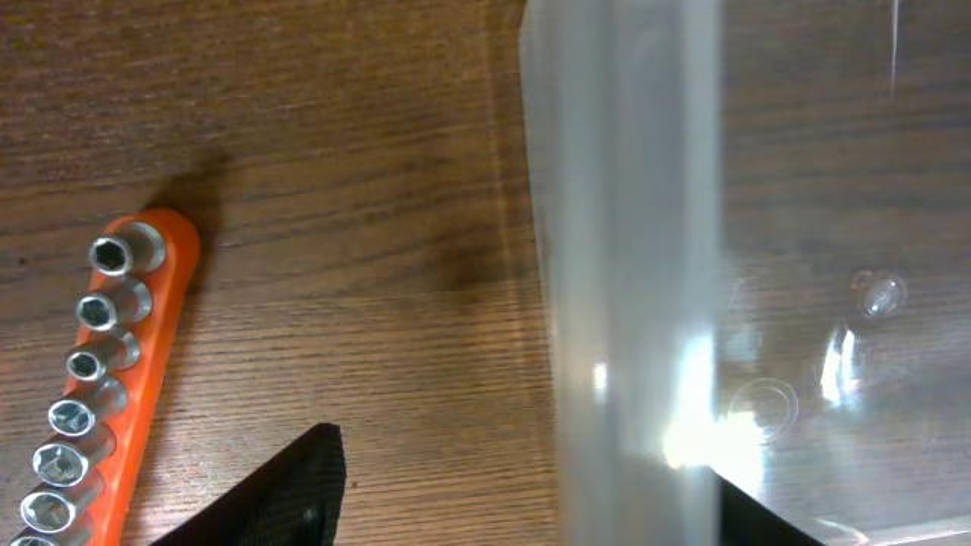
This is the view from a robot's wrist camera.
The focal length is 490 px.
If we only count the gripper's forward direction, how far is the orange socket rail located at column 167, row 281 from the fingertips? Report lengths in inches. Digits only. 1.1
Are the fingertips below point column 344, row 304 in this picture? Yep
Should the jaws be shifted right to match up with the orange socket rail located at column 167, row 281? Nope
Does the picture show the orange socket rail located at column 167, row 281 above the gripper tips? Yep
